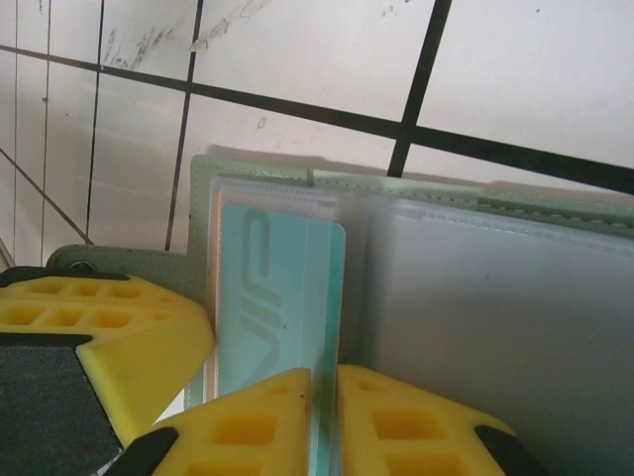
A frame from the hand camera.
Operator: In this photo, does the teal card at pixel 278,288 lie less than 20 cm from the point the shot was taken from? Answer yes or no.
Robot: Yes.
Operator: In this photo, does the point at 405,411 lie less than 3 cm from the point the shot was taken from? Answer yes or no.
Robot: No.
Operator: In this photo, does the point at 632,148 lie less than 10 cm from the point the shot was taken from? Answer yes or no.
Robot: Yes.
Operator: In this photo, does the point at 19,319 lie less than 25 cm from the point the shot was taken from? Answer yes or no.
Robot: Yes.
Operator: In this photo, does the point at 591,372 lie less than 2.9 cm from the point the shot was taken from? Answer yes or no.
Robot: No.
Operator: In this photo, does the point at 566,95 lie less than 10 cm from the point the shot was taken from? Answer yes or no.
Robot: Yes.
